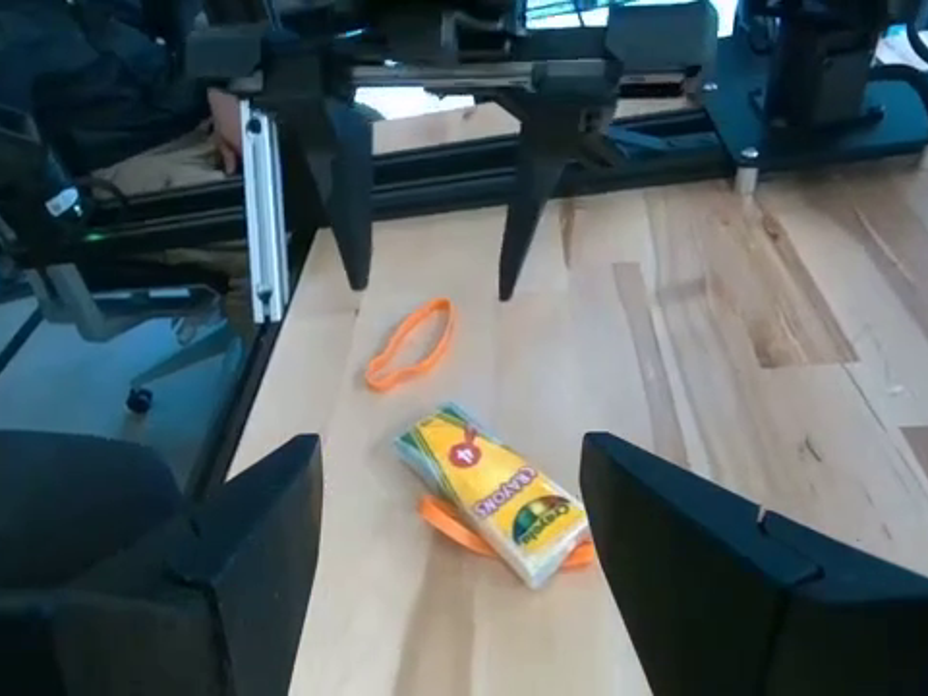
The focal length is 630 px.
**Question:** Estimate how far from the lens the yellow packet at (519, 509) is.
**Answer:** 26.2 centimetres

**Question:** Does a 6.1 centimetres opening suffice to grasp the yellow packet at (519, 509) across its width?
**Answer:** Yep

